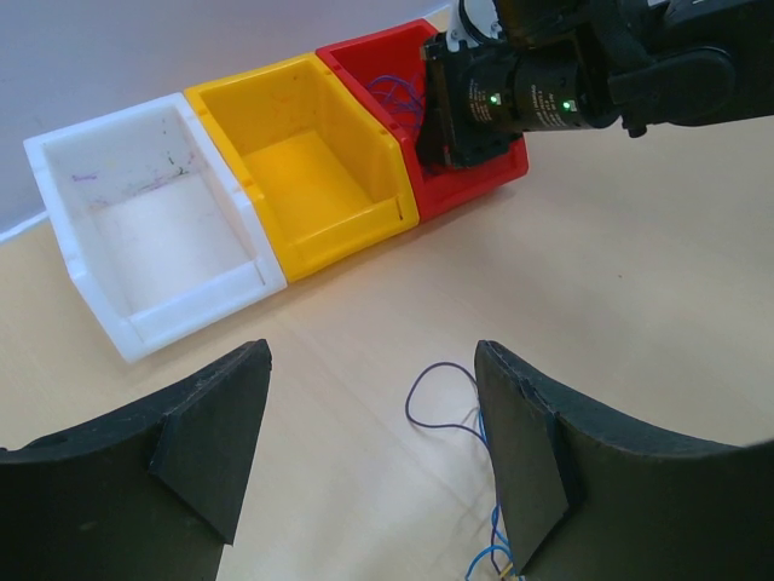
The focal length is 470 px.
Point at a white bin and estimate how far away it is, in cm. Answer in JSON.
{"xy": [167, 253], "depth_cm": 39.1}
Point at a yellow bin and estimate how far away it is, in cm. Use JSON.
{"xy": [318, 166], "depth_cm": 45.1}
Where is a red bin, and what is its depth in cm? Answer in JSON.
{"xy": [364, 59], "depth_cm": 45.0}
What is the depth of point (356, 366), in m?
0.353
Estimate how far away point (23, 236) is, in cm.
39.3
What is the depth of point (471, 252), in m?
0.412
